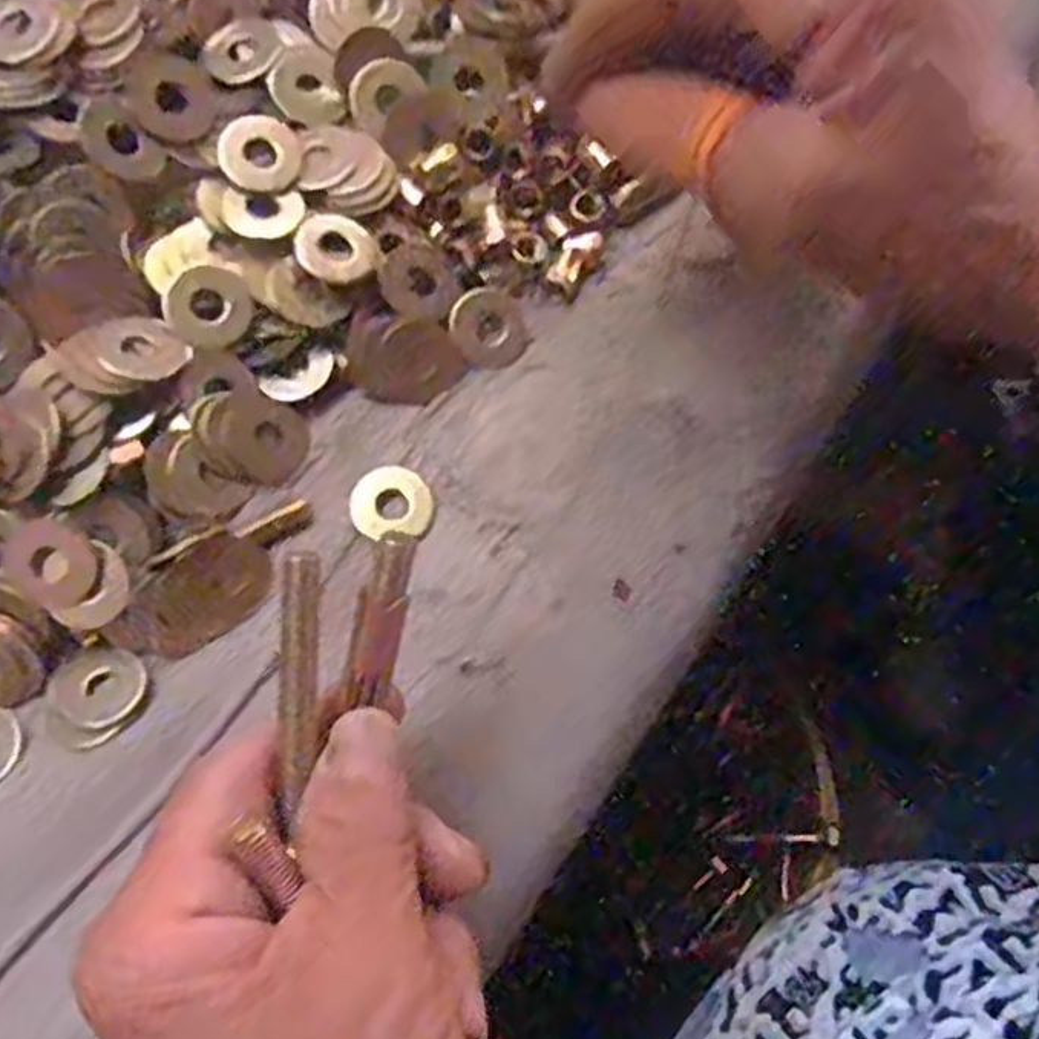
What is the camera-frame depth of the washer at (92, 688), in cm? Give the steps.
Edge pixels: (47, 688), (149, 688)
Actual size across the line of sight ≈ 2.5 cm
Apparent size = 149 - 47 = 102 px
Focal length ≈ 990 px
Depth = focal length · actual size / apparent size = 990 · 2.5 / 102 = 24.3 cm
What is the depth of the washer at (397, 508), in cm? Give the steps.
Edge pixels: (348, 503), (436, 503)
Actual size across the line of sight ≈ 2.3 cm
Apparent size = 436 - 348 = 88 px
Depth = focal length · actual size / apparent size = 990 · 2.3 / 88 = 25.9 cm
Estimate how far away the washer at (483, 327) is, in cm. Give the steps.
Edge pixels: (487, 286), (487, 369)
Actual size across the line of sight ≈ 2.3 cm
Apparent size = 369 - 286 = 83 px
Depth = focal length · actual size / apparent size = 990 · 2.3 / 83 = 27.4 cm
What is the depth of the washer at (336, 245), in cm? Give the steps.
Edge pixels: (293, 250), (381, 250)
Actual size across the line of sight ≈ 2.3 cm
Apparent size = 381 - 293 = 88 px
Depth = focal length · actual size / apparent size = 990 · 2.3 / 88 = 25.9 cm
